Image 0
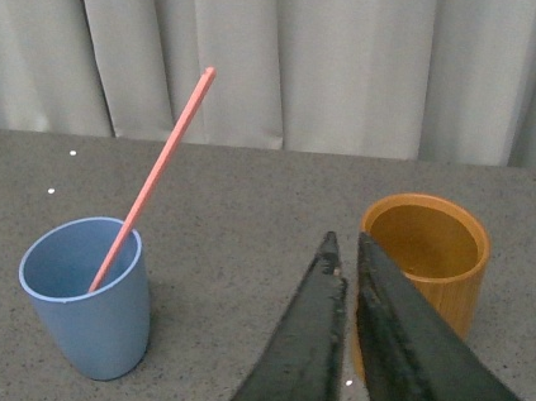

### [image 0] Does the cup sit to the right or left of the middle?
left

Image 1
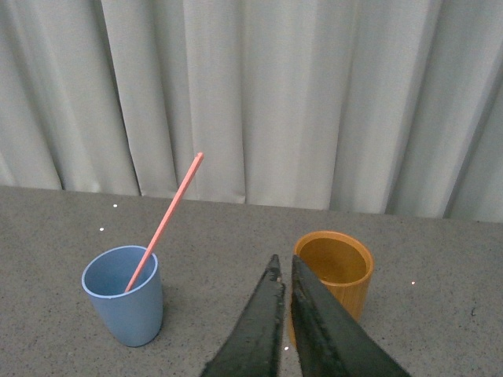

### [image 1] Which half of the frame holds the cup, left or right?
left

